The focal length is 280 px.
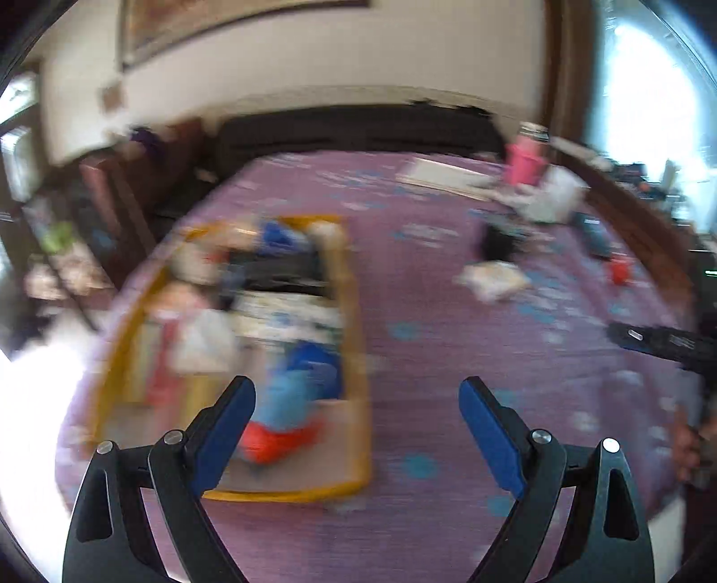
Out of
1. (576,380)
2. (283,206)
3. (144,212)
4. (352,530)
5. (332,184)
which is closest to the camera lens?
(352,530)

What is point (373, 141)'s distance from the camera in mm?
1383

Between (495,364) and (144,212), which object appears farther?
(144,212)

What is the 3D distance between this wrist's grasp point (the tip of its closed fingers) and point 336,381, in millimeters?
65

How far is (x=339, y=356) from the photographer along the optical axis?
0.20 meters

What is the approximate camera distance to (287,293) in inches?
10.18

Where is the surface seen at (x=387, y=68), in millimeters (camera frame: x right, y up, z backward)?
(190, 1439, -1244)

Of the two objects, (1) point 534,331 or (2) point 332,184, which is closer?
(1) point 534,331

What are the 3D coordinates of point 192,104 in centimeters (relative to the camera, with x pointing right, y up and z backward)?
(-115.3, 137.9, -129.0)

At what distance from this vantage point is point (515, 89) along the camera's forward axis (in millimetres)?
1224

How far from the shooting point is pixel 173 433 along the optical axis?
0.213ft

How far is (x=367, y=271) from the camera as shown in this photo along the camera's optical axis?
33.0 cm

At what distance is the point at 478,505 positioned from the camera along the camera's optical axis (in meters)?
0.14

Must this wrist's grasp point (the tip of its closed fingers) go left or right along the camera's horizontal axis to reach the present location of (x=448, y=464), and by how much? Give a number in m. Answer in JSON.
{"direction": "right", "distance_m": 0.067}

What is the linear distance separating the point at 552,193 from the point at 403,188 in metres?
0.32

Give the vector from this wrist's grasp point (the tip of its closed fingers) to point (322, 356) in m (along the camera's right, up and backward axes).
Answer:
(-0.024, -0.004, -0.064)

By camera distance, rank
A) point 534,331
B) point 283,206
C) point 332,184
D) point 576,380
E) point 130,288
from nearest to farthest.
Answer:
point 576,380
point 534,331
point 130,288
point 283,206
point 332,184

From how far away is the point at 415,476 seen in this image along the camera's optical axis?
0.541ft

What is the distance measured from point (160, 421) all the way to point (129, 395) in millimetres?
41

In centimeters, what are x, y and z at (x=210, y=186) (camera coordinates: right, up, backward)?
(-82.2, 64.7, -129.6)

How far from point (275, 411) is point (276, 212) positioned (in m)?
0.38

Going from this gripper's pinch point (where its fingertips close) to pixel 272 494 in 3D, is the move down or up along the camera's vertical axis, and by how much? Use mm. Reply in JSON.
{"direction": "down", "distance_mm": 77}

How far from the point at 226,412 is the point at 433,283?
27.5 cm

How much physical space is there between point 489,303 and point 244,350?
10.48 inches

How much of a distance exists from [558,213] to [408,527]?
1.957 feet

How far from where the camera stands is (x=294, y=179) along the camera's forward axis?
1.861 feet

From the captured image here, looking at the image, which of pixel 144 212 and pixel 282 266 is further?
pixel 144 212
